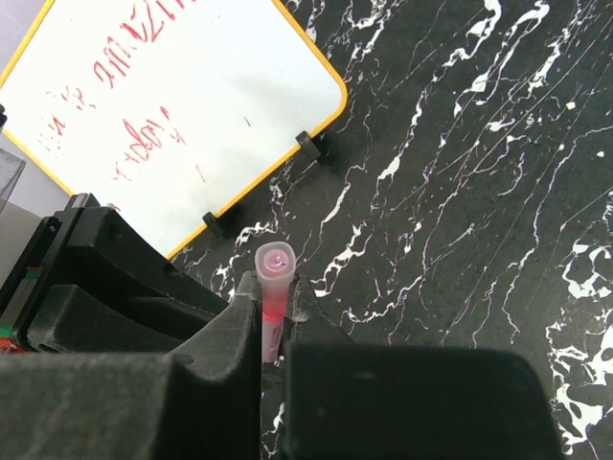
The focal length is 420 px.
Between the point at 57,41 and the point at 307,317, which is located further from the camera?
the point at 57,41

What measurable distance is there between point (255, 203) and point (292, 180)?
57mm

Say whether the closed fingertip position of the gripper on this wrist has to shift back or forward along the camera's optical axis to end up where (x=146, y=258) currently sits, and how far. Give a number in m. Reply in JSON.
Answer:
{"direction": "forward", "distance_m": 0.031}

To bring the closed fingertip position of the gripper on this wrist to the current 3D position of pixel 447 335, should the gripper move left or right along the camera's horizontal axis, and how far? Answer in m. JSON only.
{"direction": "right", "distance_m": 0.123}

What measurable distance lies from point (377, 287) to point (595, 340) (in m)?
0.167

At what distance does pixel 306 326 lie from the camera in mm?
93

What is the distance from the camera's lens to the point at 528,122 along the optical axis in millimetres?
348

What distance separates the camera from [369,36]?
18.74 inches

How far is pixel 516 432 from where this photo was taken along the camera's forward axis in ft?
0.099

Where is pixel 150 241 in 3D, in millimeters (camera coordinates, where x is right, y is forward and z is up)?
(-199, 528, -15)

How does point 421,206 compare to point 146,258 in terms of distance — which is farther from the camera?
point 421,206

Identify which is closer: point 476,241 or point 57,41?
point 476,241

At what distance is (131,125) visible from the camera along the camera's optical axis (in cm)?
46.2

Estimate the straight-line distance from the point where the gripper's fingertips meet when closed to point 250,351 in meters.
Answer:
0.068

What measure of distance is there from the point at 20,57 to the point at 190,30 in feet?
0.658

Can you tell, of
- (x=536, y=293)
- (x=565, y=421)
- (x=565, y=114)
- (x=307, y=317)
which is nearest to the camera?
(x=307, y=317)

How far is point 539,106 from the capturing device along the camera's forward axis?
347 millimetres

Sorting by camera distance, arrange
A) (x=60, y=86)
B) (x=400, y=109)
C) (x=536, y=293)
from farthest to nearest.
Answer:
(x=60, y=86) → (x=400, y=109) → (x=536, y=293)

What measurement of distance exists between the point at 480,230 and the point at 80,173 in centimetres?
45.2

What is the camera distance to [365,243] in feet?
1.321

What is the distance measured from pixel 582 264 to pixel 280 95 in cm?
30.3

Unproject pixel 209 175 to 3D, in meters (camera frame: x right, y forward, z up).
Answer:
(-0.111, 0.475, 0.062)

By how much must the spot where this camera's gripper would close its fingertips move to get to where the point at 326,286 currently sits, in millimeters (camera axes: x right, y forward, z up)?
(29, 265, -37)

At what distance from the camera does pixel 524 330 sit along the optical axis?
30.6 cm

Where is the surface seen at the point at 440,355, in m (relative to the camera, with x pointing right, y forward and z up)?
(0.011, 0.034, -0.010)

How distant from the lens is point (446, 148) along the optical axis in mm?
383

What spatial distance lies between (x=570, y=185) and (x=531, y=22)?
0.161 metres
